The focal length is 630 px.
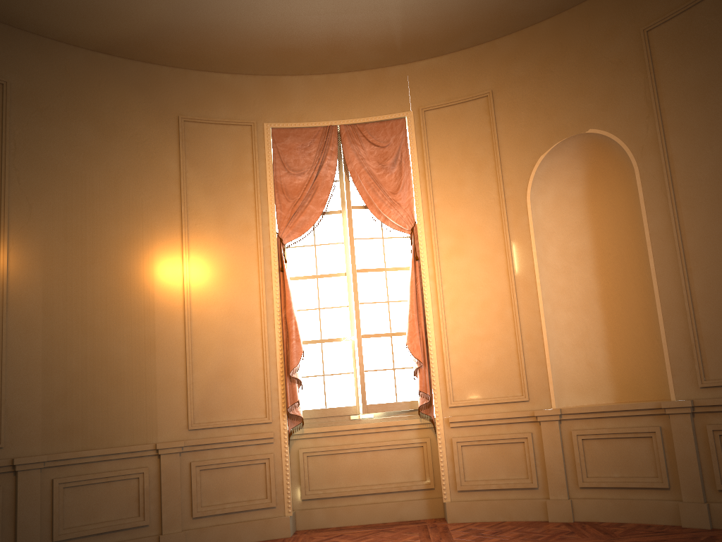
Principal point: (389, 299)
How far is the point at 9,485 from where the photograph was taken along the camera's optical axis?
175 inches

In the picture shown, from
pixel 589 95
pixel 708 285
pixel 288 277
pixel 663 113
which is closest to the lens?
pixel 708 285

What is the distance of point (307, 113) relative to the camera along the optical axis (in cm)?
603

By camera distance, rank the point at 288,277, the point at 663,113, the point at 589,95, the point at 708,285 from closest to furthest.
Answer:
the point at 708,285 → the point at 663,113 → the point at 589,95 → the point at 288,277

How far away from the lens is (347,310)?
5939 millimetres

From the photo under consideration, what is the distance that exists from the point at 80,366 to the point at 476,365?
3.24m

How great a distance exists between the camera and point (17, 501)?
4.42 m

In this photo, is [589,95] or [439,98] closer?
[589,95]

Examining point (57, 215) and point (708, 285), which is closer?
point (708, 285)

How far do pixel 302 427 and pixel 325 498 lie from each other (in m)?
0.69

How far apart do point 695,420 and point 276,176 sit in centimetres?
409

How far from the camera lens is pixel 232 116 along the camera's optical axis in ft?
19.3

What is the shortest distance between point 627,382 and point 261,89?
4.29 m

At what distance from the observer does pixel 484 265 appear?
18.2ft

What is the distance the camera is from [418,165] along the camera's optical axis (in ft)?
19.3

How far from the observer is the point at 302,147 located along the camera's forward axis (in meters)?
5.94

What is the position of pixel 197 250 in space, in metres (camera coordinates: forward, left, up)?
(5.55, 1.71, 0.44)

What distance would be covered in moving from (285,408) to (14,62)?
3.55m

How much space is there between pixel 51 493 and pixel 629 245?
16.3 feet

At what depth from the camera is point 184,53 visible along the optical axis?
557 cm

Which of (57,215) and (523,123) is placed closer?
(57,215)

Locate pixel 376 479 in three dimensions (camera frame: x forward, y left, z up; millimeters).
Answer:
(5679, 125, -1630)

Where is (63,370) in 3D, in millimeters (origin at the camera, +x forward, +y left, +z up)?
(4818, 2513, -541)
